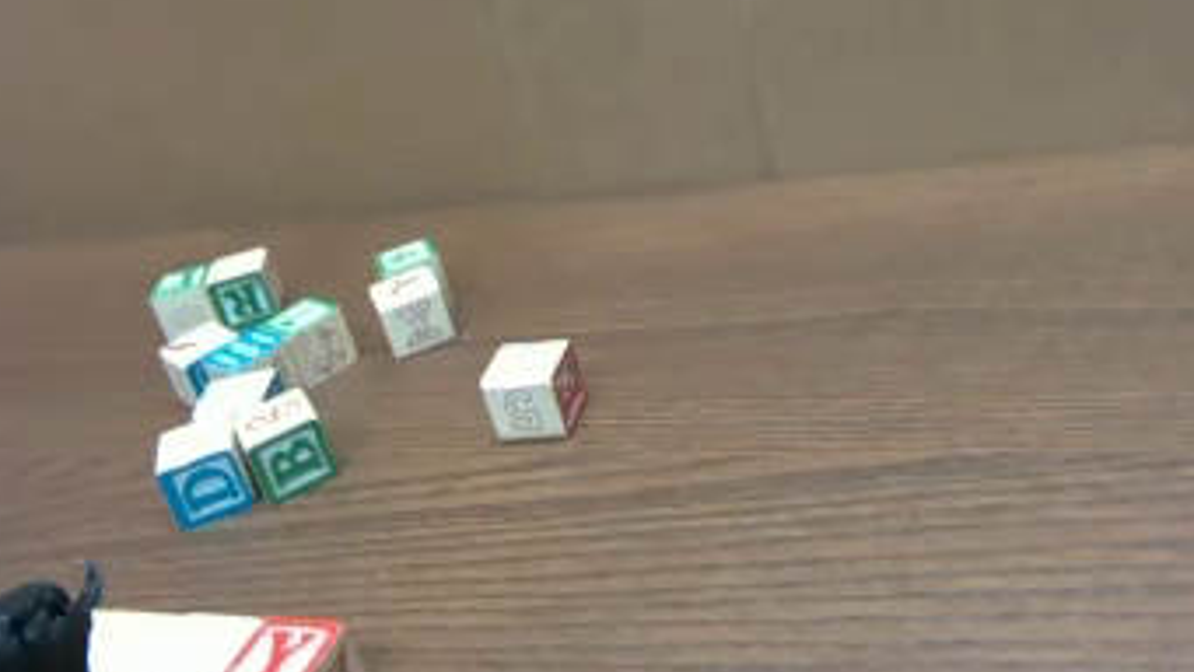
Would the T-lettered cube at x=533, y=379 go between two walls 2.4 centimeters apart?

nope

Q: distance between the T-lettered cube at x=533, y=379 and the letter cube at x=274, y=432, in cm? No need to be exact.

approximately 11 centimeters

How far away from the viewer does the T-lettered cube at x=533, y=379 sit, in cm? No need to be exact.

approximately 45 centimeters

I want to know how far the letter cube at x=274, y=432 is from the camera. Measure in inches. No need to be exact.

approximately 18 inches

